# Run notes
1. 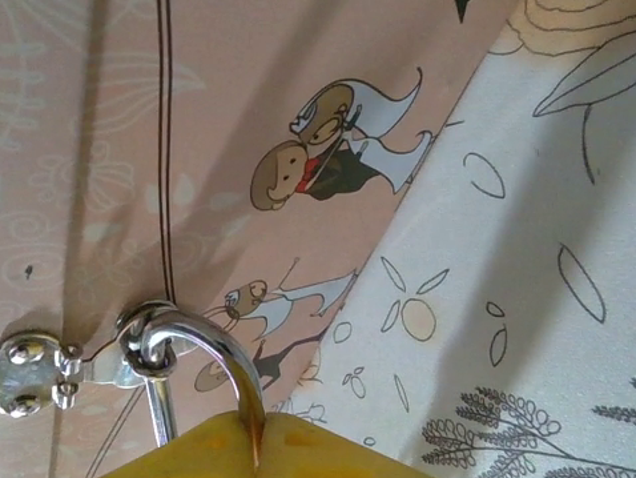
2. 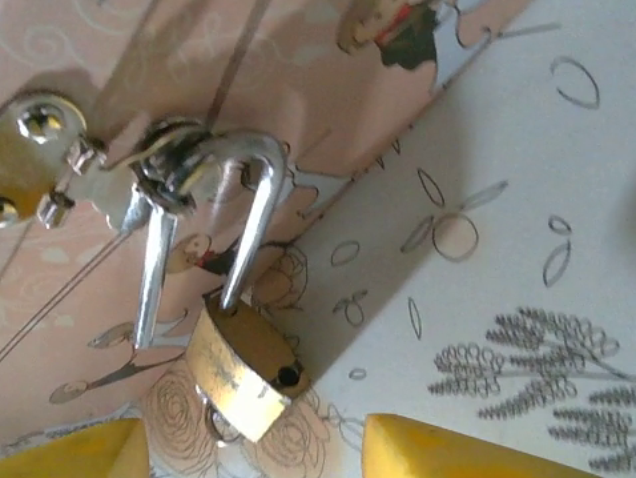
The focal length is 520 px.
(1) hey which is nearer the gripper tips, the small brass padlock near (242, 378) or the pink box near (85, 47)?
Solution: The closer one is the small brass padlock.
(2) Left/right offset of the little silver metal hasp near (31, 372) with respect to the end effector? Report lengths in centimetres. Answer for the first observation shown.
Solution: Close to 3.7 centimeters left.
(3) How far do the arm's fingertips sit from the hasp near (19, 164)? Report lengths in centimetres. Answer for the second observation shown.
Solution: I'd put it at 6.1 centimeters.
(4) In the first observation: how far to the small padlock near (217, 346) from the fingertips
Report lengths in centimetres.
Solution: About 2.0 centimeters from the small padlock near (217, 346).
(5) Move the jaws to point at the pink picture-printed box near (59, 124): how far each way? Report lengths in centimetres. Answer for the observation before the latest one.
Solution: 2.3 centimeters left and 5.9 centimeters up to line up with the pink picture-printed box near (59, 124).
